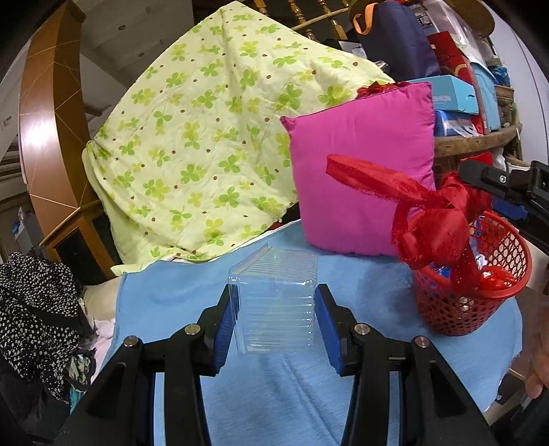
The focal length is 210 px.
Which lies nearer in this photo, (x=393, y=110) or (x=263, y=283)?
(x=263, y=283)

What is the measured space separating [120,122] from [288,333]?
1.267 m

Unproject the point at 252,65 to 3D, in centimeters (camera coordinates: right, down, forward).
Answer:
(-8.9, -71.1, 66.3)

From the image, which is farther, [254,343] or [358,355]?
[254,343]

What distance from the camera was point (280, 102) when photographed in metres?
0.664

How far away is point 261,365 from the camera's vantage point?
1.025 ft

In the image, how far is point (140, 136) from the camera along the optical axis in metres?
0.838

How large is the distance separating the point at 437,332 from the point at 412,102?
40.5 cm

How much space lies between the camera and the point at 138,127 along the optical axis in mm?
825

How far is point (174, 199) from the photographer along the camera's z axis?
92.7 cm

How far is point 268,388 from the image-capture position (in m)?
0.269

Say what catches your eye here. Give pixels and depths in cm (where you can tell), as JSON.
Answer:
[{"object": "pink pillow", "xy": [349, 134], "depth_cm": 38.0}, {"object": "blue cloth", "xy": [275, 395], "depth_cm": 25.5}, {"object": "clear ribbed plastic container", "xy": [276, 305]}, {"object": "red ribbon", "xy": [432, 220], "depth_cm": 10.9}, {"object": "red mesh basket", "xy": [470, 309]}, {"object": "green clover quilt", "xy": [206, 154], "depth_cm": 94.3}]

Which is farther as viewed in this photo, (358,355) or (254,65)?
(254,65)

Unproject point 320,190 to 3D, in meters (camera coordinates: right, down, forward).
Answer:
(0.108, -0.105, 0.471)

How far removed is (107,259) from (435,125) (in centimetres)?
144.0

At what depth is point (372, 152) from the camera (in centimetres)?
35.3

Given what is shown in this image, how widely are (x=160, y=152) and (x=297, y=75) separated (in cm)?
72.8

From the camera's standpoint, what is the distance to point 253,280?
0.372 ft
